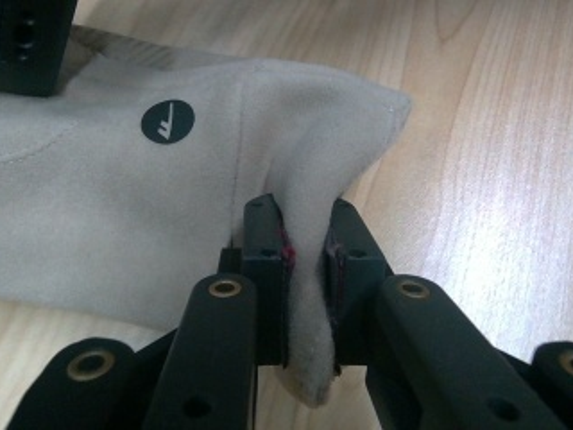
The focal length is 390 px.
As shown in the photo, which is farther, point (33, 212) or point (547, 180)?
point (547, 180)

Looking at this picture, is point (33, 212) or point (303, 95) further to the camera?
point (303, 95)

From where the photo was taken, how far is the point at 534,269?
11.7 centimetres

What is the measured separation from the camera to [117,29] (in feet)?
0.547

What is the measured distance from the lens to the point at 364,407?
107 millimetres

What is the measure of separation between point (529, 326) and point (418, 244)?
36 mm

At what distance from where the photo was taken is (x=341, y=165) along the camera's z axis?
111 millimetres

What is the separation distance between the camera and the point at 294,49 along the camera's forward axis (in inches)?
6.07

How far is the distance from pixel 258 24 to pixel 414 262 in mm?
113

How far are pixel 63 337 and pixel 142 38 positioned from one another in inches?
4.95

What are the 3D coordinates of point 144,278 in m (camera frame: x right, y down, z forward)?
(-0.038, 0.017, 0.101)

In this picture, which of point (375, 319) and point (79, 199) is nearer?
point (375, 319)

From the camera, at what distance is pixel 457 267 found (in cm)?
11.9

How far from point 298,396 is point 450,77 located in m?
0.120

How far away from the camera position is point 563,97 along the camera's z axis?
137mm

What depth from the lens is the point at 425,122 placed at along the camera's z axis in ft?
0.452

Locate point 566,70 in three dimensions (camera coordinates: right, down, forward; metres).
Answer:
(0.096, -0.050, 0.140)

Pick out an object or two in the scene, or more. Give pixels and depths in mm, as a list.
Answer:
- beige glove (59,196): 108 mm
